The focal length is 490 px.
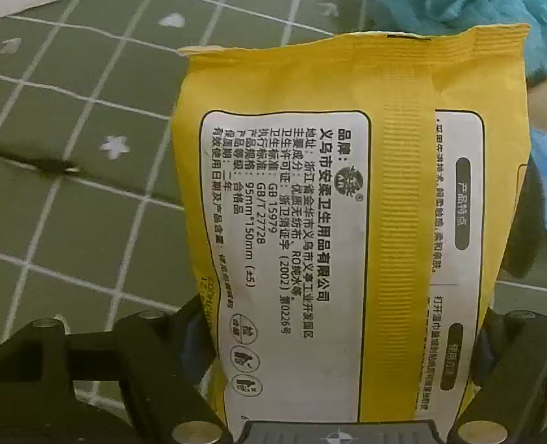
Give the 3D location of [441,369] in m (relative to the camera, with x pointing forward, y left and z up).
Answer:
(0.102, -0.037, -0.034)

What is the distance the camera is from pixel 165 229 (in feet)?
0.730

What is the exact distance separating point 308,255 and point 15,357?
0.209 ft

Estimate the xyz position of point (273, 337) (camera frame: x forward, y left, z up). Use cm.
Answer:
(10.7, 0.0, -2.6)

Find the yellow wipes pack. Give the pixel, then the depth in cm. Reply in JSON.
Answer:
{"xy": [353, 215], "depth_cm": 9.6}

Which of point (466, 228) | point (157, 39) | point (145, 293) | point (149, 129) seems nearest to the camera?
point (466, 228)

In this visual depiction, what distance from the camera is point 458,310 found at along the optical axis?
0.099 meters

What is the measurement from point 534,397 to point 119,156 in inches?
8.40

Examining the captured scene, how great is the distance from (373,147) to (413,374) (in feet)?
0.172

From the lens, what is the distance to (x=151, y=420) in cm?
6.5

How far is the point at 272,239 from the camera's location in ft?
0.331

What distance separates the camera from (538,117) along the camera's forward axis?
25.9 cm

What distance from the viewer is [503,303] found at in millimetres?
238

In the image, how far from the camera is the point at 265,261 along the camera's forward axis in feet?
0.336

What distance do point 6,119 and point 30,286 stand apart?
0.092m

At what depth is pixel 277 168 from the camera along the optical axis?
9.8 cm

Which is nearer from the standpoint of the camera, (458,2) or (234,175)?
(234,175)

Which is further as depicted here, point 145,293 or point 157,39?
point 157,39
